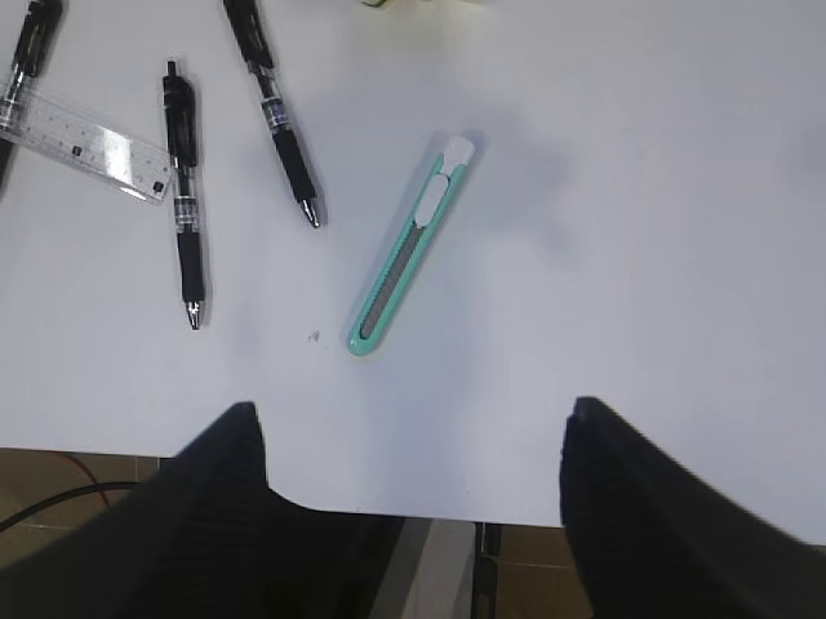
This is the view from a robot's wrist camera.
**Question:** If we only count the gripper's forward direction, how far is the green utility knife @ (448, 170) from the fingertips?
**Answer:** 22.1 centimeters

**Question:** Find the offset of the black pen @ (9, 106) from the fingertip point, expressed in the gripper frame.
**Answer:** 22.3 centimeters left / 1.6 centimeters up / 28.0 centimeters forward

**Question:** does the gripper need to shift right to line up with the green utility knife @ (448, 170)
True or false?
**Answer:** true

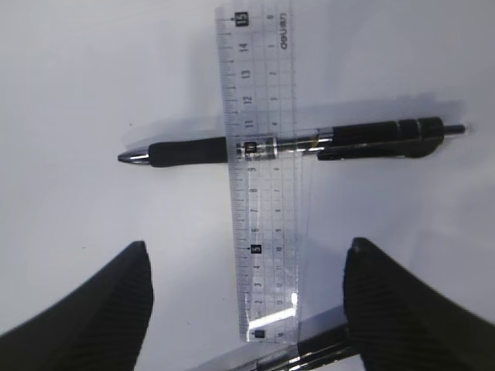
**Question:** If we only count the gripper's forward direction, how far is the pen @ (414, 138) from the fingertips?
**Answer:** 4.4 centimeters

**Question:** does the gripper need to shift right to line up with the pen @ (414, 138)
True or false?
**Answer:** true

